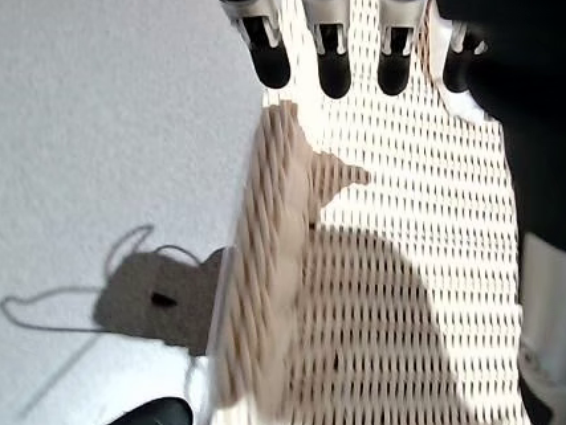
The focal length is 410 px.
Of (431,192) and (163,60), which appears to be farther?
(163,60)

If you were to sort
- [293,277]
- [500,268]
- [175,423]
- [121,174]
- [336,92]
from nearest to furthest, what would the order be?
[336,92], [293,277], [500,268], [175,423], [121,174]

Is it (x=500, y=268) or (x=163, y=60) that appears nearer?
(x=500, y=268)

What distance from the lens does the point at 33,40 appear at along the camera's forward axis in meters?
0.622

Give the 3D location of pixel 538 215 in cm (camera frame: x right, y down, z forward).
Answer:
(4.0, 0.0, 6.0)

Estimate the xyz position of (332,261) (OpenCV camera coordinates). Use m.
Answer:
(0.027, 0.027, 0.224)

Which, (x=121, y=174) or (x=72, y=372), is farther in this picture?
(x=121, y=174)

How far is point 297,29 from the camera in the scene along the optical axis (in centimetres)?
22.0

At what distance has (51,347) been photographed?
0.509 metres

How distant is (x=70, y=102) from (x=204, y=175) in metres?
0.198

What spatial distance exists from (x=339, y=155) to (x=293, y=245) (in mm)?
74

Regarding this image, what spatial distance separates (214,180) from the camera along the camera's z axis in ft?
1.936

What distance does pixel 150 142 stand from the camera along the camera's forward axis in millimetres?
595

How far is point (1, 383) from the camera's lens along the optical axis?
0.493 m

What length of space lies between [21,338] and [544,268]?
0.565 meters

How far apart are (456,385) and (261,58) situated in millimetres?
192

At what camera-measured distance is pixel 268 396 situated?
0.168m

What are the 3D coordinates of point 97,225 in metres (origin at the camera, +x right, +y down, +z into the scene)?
(-0.224, 0.016, 0.551)

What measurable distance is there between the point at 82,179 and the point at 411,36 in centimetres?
52.1

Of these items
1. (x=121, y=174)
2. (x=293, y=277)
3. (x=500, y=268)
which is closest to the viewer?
(x=293, y=277)

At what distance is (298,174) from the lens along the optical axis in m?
0.201

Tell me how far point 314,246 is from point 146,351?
373 mm

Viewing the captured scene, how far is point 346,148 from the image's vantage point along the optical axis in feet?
0.798
